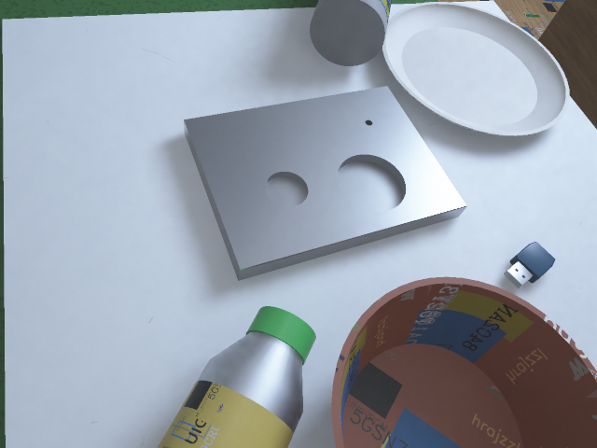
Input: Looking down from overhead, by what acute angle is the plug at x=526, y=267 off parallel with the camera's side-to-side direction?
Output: Around 39 degrees.
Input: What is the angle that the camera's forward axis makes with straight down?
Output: Around 34 degrees.
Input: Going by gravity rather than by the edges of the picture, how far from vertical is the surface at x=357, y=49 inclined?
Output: Around 0 degrees.
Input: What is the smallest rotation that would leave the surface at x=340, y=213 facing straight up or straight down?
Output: Around 0 degrees.
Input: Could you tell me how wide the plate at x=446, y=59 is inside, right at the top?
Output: Around 150 millimetres.
